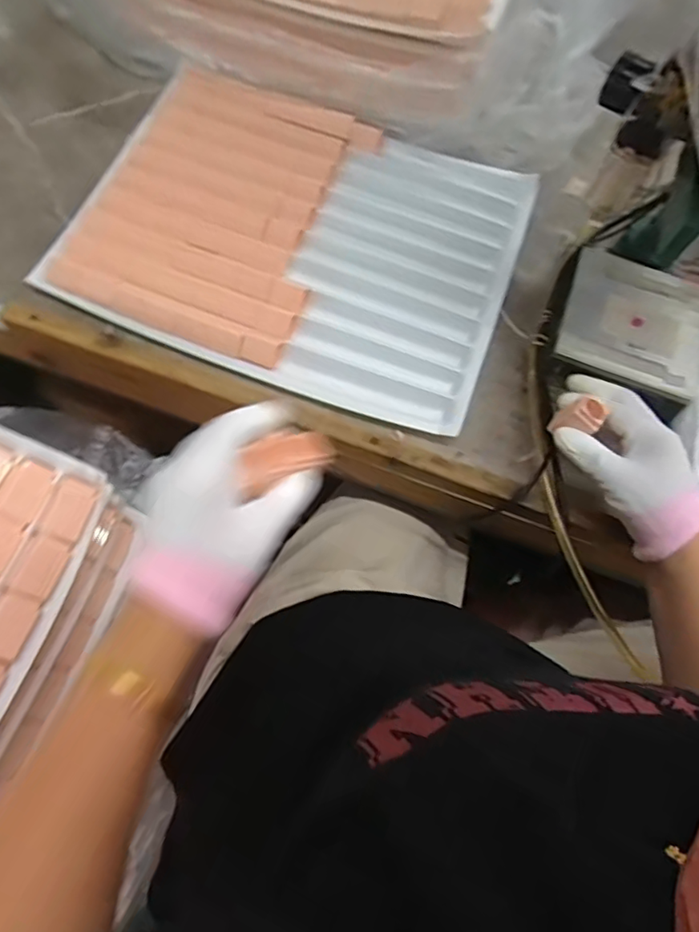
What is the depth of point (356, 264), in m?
0.506
